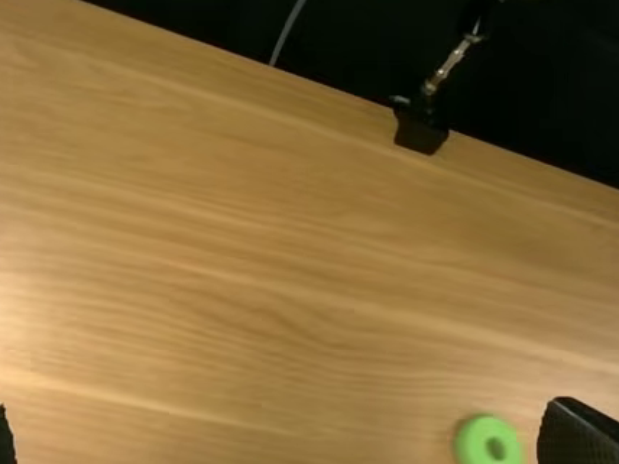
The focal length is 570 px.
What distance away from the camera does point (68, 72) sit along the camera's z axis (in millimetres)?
467

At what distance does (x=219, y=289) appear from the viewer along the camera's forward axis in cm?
42.7

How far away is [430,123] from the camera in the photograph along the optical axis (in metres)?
0.57

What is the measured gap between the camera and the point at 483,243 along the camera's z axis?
0.56m

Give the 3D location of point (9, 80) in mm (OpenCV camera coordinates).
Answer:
(-244, -124, 441)

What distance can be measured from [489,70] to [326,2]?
22.0cm

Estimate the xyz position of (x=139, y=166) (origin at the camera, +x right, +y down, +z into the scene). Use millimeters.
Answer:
(-138, -53, 451)

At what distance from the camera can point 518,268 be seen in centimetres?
56.4

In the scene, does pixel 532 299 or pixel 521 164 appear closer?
pixel 532 299

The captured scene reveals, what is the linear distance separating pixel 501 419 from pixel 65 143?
1.320 ft

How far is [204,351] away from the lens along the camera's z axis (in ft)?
1.31

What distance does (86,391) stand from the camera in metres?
0.36

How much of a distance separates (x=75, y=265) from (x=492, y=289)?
1.202ft

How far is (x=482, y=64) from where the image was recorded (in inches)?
27.13

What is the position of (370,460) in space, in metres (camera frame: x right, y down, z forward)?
(0.044, 0.165, 0.411)

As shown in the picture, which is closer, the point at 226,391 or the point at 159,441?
the point at 159,441

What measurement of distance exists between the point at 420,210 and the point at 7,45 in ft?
1.30

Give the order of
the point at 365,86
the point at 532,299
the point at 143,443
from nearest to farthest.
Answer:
the point at 143,443 → the point at 532,299 → the point at 365,86

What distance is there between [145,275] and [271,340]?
105 mm

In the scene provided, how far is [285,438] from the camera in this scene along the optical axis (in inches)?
15.50

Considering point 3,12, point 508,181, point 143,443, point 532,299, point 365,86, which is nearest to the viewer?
point 143,443

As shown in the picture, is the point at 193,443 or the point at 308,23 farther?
the point at 308,23

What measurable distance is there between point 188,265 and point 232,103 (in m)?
0.17
